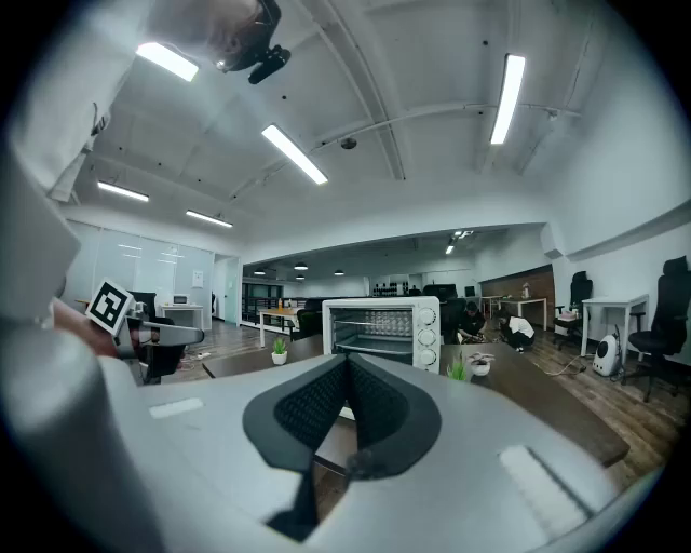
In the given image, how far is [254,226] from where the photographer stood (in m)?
4.85

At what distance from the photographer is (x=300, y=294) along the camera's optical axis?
5.04 m

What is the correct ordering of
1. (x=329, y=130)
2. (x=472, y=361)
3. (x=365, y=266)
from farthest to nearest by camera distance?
1. (x=365, y=266)
2. (x=329, y=130)
3. (x=472, y=361)

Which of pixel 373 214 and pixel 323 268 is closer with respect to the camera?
pixel 373 214

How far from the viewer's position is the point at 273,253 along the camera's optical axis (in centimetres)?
433.6

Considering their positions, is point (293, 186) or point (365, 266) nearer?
point (293, 186)

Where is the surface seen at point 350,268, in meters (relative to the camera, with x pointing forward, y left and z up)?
(4.762, -0.073, 0.170)

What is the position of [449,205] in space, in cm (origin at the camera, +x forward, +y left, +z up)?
(251.3, -182.2, 122.6)

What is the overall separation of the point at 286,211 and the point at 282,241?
2.768 ft

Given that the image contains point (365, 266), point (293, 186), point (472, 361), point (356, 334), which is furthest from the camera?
point (365, 266)

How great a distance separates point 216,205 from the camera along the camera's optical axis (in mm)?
3806

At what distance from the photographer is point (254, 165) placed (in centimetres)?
271.1

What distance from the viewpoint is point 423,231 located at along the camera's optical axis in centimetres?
272.7

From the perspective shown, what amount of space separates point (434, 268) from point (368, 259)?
1912 mm

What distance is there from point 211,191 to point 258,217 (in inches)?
66.20

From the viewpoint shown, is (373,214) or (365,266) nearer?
(373,214)

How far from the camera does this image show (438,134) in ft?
6.03

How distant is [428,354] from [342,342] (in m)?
0.35

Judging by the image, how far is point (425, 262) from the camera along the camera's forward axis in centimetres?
439.5

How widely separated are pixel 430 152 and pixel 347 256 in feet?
10.87

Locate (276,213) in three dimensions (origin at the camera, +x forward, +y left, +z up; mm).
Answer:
(4304, 2040, 1752)

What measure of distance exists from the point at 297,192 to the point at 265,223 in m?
1.61

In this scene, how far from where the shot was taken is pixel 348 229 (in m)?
3.39
